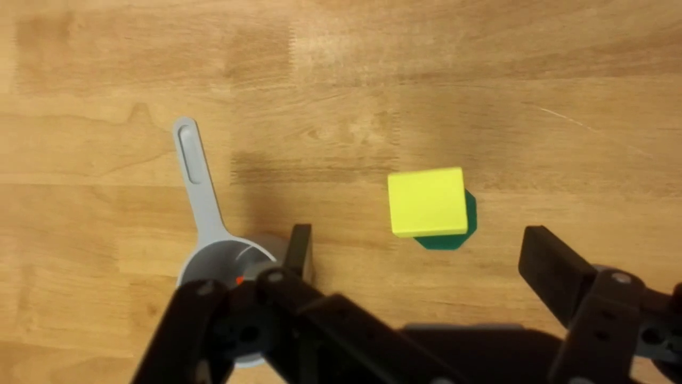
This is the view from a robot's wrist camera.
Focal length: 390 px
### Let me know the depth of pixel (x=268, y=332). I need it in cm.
Estimated at 11.6 centimetres.

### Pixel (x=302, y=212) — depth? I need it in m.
Its depth is about 0.307 metres.

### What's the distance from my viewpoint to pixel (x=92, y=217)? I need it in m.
Around 0.352 metres.

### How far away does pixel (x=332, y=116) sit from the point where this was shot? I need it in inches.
About 11.7 inches.

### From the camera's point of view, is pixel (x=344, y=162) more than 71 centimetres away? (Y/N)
N.

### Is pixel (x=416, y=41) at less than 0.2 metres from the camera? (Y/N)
N.

